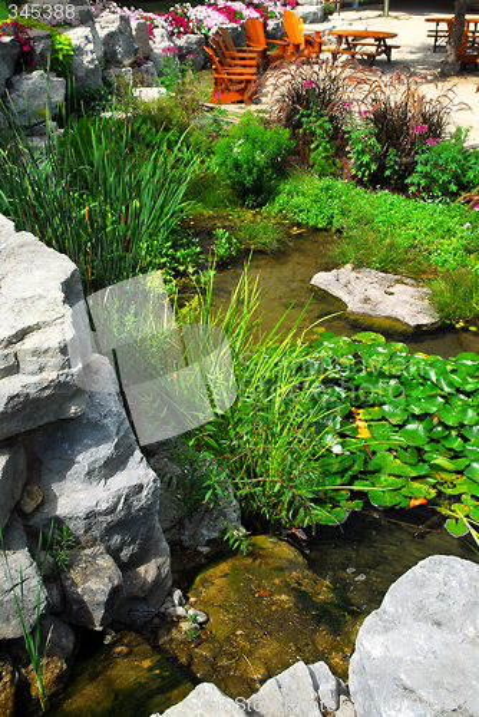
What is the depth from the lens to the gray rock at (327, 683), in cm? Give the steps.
Edge pixels: (319, 661), (336, 710)
Actual span across the line of sight ≈ 14.8 cm
Apparent span = √((336 - 319)² + (710 - 661)²) = 52 px
Focal length ≈ 540 px
Distance from the camera = focal length × actual span / apparent span = 540 × 14.8 / 52 = 153.7 cm
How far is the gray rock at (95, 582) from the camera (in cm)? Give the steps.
Edge pixels: (95, 545), (95, 629)
Actual span across the line of sight ≈ 27.4 cm
Apparent span = 629 - 545 = 84 px
Distance from the camera = focal length × actual span / apparent span = 540 × 27.4 / 84 = 176.1 cm
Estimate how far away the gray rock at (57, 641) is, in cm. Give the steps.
Edge pixels: (58, 618), (58, 659)
Actual span across the line of sight ≈ 12.9 cm
Apparent span = 659 - 618 = 41 px
Distance from the camera = focal length × actual span / apparent span = 540 × 12.9 / 41 = 169.9 cm
